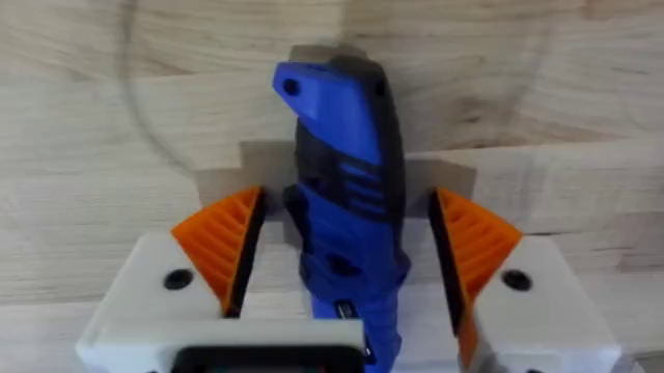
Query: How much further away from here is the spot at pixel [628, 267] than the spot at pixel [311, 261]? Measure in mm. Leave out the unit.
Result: 39
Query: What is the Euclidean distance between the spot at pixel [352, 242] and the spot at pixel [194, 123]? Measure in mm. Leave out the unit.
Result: 95
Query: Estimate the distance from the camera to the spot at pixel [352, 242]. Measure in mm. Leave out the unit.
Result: 177
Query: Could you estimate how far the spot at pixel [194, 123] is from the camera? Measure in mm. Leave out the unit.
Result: 183
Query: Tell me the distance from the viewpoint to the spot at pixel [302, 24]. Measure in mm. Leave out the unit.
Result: 162
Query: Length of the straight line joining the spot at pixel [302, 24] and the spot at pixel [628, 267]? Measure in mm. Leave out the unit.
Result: 243
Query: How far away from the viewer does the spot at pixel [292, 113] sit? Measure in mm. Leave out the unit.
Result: 181
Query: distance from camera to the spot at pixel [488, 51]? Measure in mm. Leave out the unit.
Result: 170
